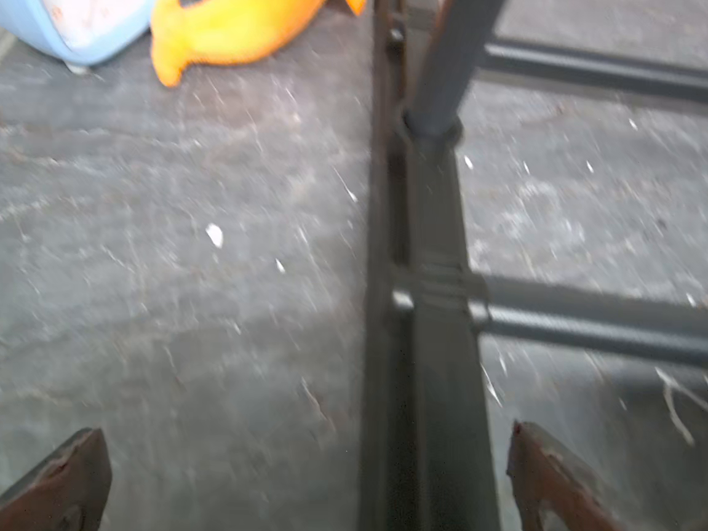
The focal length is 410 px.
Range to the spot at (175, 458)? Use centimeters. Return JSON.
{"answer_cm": 14.3}
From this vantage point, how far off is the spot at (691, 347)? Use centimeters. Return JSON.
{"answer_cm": 16.8}
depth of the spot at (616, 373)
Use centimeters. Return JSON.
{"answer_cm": 18.9}
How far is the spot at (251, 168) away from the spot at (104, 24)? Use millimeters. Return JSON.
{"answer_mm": 122}
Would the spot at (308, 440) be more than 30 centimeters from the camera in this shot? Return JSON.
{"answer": false}
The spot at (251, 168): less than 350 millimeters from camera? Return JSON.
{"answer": true}
